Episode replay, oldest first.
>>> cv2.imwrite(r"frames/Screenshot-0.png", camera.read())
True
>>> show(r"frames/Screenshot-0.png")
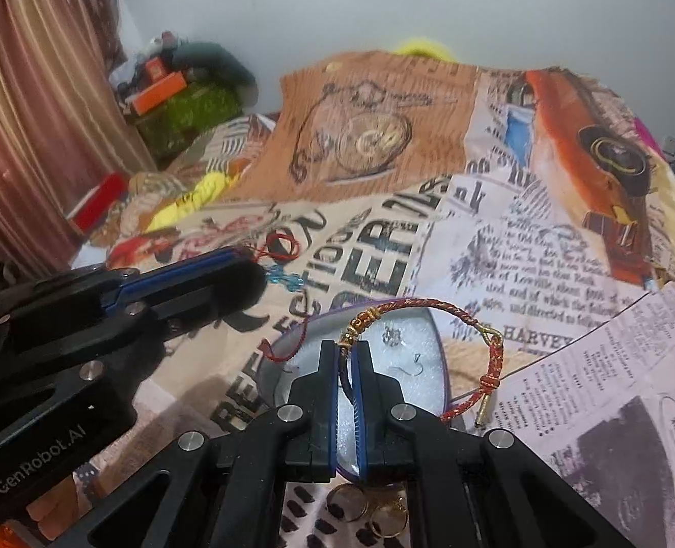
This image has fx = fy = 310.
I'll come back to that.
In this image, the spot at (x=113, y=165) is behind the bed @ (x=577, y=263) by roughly 47.1 inches.
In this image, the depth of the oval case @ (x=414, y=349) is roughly 6.1 inches.
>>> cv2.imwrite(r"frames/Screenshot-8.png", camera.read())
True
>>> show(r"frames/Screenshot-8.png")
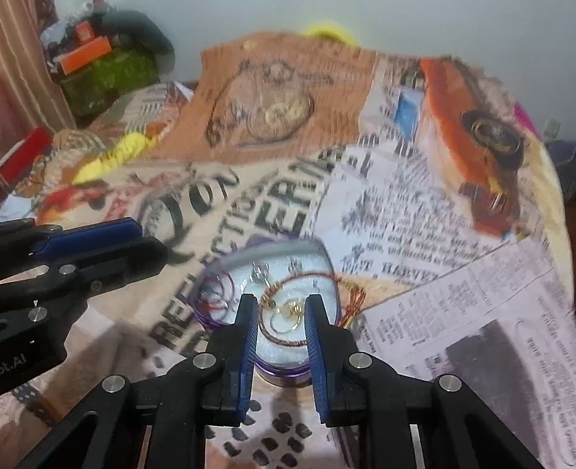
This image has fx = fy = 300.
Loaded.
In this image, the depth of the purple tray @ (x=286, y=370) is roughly 6.0 inches.
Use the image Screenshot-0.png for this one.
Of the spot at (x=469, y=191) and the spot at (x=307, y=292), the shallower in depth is the spot at (x=307, y=292).
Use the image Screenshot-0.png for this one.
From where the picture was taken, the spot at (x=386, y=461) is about 2.6 inches away.
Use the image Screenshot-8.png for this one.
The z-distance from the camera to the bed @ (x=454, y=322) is 7.2 inches.
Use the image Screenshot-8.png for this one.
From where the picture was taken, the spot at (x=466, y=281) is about 8.1 inches away.
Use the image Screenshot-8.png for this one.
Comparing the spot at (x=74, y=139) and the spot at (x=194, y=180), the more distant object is the spot at (x=74, y=139).
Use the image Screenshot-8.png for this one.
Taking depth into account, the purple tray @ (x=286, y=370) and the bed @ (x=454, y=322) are 4.9 inches apart.
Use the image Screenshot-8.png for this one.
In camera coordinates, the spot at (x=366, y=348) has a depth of 7.1 inches.
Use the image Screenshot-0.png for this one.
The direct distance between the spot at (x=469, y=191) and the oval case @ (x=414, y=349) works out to 8.5 inches.
